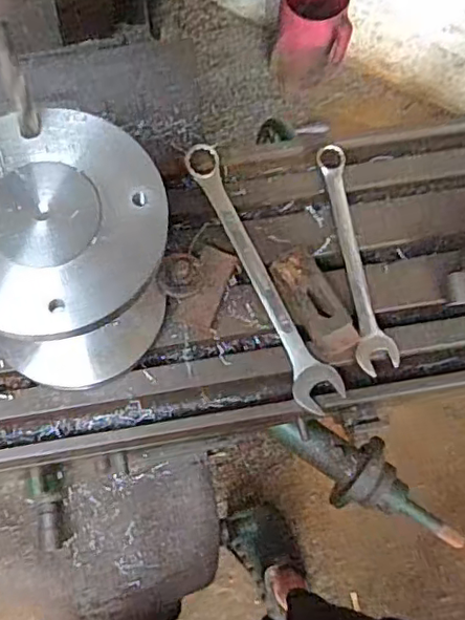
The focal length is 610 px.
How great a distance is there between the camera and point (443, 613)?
4.750 ft

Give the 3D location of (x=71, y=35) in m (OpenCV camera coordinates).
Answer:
(-0.218, -0.361, 0.835)

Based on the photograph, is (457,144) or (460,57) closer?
(457,144)

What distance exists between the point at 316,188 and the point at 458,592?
1.231 m

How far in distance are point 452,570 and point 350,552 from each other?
23.6cm

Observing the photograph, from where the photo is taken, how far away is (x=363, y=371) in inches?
22.03

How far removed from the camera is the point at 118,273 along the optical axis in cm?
40.8

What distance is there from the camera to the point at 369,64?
1.745 metres

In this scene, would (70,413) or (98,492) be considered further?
(98,492)

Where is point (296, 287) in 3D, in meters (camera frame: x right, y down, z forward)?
(0.054, -0.017, 0.561)

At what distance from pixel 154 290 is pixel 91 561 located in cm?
31.6

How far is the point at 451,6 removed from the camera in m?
1.550

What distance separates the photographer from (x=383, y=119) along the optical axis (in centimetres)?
181.7

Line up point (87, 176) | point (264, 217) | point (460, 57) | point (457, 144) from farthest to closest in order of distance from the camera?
point (460, 57) → point (457, 144) → point (264, 217) → point (87, 176)

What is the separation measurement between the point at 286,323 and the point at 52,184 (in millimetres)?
247

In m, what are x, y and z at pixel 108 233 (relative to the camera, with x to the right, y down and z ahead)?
(-0.084, -0.049, 0.406)

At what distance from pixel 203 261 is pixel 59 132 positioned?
0.591 ft

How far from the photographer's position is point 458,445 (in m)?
1.572

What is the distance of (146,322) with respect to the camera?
0.536 meters

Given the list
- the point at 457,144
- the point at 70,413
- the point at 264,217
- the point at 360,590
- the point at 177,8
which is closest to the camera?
the point at 70,413

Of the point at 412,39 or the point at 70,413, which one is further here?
the point at 412,39

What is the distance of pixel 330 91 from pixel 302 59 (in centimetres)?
20.1

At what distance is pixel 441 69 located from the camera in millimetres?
1672
